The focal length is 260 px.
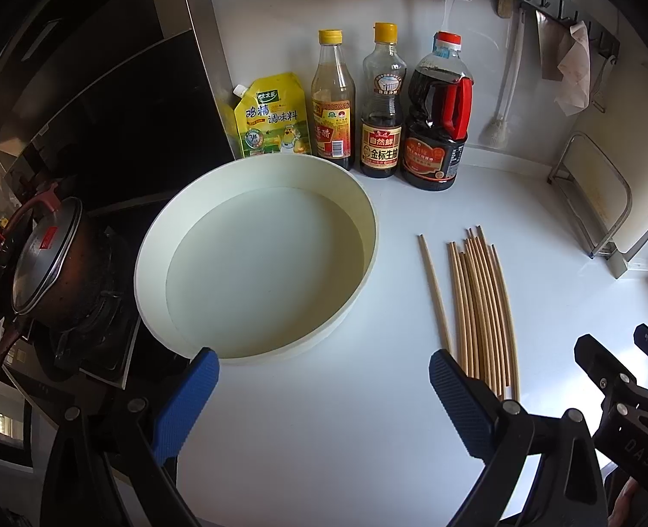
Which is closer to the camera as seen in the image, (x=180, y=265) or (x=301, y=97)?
(x=180, y=265)

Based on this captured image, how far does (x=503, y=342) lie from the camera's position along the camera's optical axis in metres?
0.25

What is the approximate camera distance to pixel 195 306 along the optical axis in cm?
28.7

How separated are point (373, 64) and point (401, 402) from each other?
412 millimetres

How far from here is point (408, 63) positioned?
0.30 meters

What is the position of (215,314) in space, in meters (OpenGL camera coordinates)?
(-0.125, -0.057, -0.280)

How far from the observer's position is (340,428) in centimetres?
22.4

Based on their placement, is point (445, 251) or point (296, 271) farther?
point (445, 251)

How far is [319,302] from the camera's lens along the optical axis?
11.04 inches

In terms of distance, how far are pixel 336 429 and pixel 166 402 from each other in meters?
0.21

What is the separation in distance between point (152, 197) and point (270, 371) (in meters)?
0.45

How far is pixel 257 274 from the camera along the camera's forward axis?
12.06 inches

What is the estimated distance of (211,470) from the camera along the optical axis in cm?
19.6

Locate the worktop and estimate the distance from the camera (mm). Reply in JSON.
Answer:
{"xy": [325, 439], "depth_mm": 218}

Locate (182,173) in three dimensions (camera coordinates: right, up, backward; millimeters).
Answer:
(-262, 170, -420)

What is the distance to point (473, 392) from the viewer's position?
0.229 feet

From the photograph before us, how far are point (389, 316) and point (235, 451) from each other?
0.23 metres

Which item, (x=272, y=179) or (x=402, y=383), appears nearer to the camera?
(x=402, y=383)
